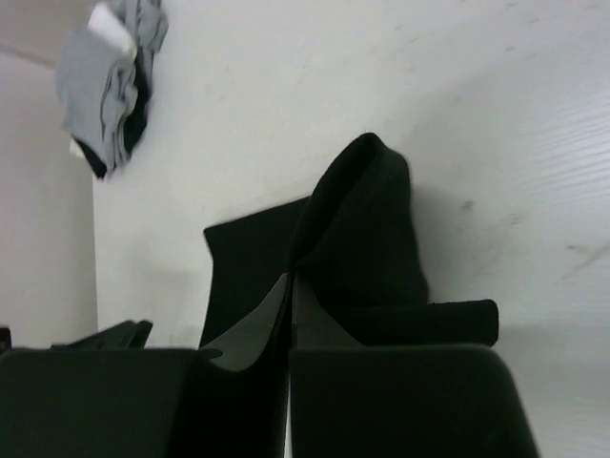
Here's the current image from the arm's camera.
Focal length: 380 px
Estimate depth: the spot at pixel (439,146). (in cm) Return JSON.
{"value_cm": 28.0}
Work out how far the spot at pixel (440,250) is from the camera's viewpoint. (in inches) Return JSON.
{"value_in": 10.9}
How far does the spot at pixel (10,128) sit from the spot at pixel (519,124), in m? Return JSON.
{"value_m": 0.878}
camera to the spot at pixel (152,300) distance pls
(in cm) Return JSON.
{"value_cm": 57.9}
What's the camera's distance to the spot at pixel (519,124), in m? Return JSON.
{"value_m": 0.244}
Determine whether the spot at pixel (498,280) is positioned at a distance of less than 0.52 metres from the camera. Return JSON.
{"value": true}
